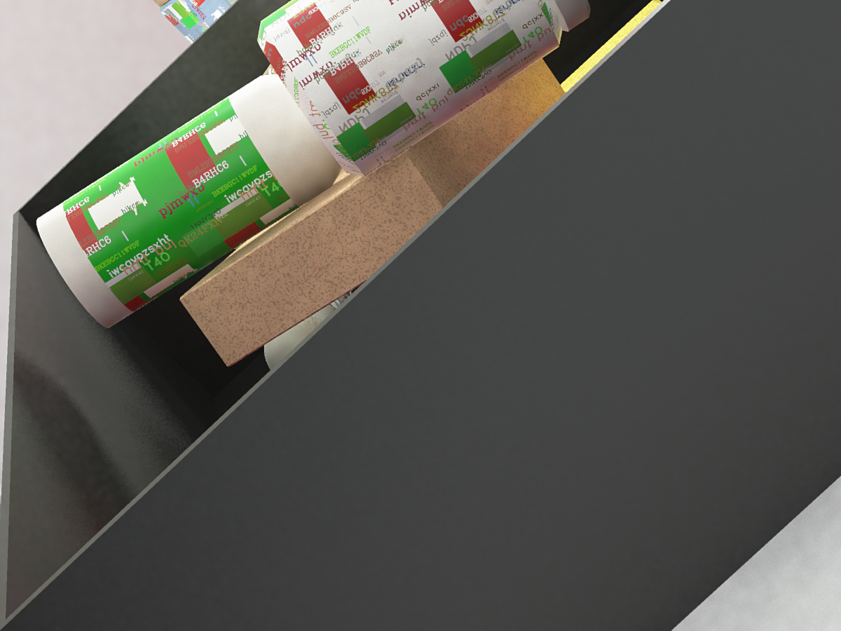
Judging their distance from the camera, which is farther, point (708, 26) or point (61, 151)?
point (61, 151)

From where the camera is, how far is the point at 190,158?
1009mm

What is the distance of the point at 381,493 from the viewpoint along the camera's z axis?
72.9 cm

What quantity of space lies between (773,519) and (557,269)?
12.4cm

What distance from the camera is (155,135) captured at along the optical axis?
50.54 inches

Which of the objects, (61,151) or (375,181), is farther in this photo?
(61,151)

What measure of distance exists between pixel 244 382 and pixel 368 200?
378 millimetres

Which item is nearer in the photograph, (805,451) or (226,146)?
(805,451)

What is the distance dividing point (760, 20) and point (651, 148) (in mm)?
55

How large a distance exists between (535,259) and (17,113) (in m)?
3.758

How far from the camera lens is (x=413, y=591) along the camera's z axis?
0.741m

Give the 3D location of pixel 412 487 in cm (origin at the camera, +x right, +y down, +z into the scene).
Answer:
(-0.3, 5.8, 73.1)

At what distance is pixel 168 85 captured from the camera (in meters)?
1.277

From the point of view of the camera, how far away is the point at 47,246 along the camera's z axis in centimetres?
101.5

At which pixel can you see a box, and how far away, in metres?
(357, 223), 0.962 metres

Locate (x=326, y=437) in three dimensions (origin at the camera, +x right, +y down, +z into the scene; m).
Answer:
(-0.031, 0.041, 0.720)

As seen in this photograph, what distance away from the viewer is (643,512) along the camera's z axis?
0.748m

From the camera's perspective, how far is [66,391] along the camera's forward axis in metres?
1.038
